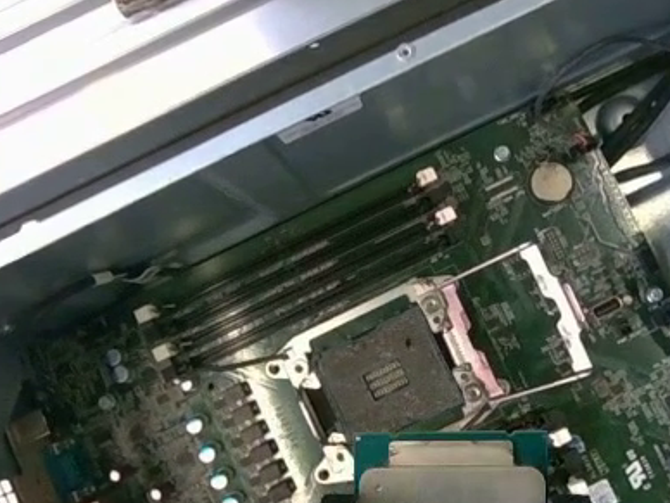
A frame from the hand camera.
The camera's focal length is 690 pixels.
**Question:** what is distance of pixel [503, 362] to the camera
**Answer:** about 323 mm

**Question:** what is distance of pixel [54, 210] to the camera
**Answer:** about 200 mm

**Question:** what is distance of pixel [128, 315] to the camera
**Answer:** about 350 mm

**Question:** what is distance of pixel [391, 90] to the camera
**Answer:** about 229 mm

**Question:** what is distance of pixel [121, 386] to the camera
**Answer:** about 347 mm

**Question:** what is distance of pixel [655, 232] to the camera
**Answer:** about 331 mm

